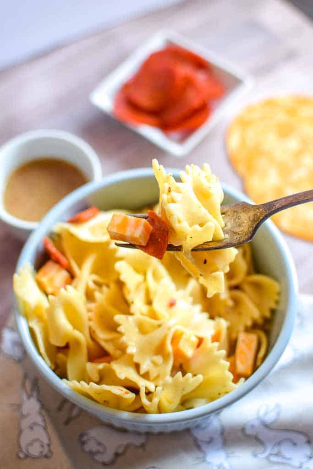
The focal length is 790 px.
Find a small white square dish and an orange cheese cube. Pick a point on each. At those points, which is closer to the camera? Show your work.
Small white square dish: pixel (156, 134), depth ≈ 51.6 cm
Orange cheese cube: pixel (246, 353), depth ≈ 40.4 cm
Compare the depths: 40.4 < 51.6
Closer: orange cheese cube
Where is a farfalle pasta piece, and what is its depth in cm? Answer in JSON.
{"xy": [35, 311], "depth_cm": 40.2}
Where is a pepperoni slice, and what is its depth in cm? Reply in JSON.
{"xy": [156, 83], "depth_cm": 52.5}
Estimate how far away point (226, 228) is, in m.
0.370
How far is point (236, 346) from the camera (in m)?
0.411
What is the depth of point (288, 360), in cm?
42.9
